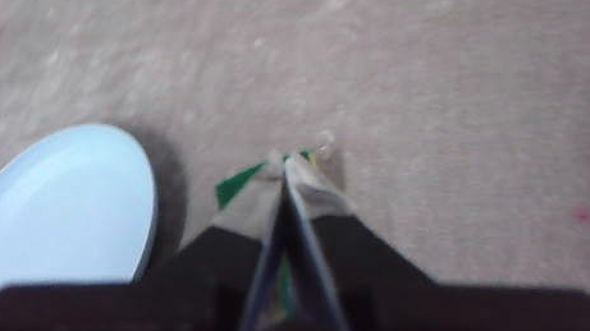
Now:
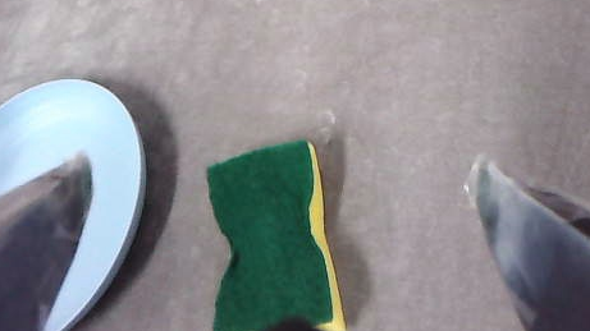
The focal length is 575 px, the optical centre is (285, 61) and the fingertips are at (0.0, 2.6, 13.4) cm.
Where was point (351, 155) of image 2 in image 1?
[349, 167]
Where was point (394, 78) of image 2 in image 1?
[384, 97]
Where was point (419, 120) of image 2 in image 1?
[409, 131]
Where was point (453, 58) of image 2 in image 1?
[435, 74]
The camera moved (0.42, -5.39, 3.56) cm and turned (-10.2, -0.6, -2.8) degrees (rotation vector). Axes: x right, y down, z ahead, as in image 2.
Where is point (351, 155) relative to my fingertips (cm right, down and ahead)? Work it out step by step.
In image 1: (349, 167)
Lens distortion: small
Corrected for the turn = (349, 167) rotated by (10.2, 0.6, 2.8) degrees = (351, 67)
Disparity in y = 67 − 155 = -88 px
Pixels from centre = 67 − 61 = 6 px
Depth = (focal length × move down − pixels from centre × move ahead) ÷ disparity = (575 × (-5.39) − 6 × 3.56) ÷ (-88) = (-3099.25 − 21.36) ÷ (-88) = -3120.61 ÷ (-88) = 35.5 cm
Right of the camera = (x − centre x) × depth ÷ focal length = (351 − 285) × 35.5 ÷ 575 = 4.1 cm
Down from the camera = (y − centre y) × depth ÷ focal length = (155 − 61) × 35.5 ÷ 575 = 5.8 cm
Offset = (right, down, depth) − fingertips = (4.1, 5.8, 35.5) − (0.0, 2.6, 13.4) = (4.1, 3.2, 22.1) cm
Would the fingertips close on that exact spot? no
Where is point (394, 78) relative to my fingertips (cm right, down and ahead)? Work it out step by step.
In image 1: (384, 97)
Lens distortion: small
Corrected for the turn = (384, 97) rotated by (10.2, 0.6, 2.8) degrees = (391, -1)
Disparity in y = -1 − 78 = -79 px
Pixels from centre = -1 − 61 = -62 px
Depth = (focal length × move down − pixels from centre × move ahead) ÷ disparity = (575 × (-5.39) − (-62) × 3.56) ÷ (-79) = (-3099.25 − (-220.72)) ÷ (-79) = -2878.53 ÷ (-79) = 36.4 cm
Right of the camera = (x − centre x) × depth ÷ focal length = (394 − 285) × 36.4 ÷ 575 = 6.9 cm
Down from the camera = (y − centre y) × depth ÷ focal length = (78 − 61) × 36.4 ÷ 575 = 1.1 cm
Offset = (right, down, depth) − fingertips = (6.9, 1.1, 36.4) − (0.0, 2.6, 13.4) = (6.9, -1.5, 23.0) cm
Would the fingertips close on that exact spot? no
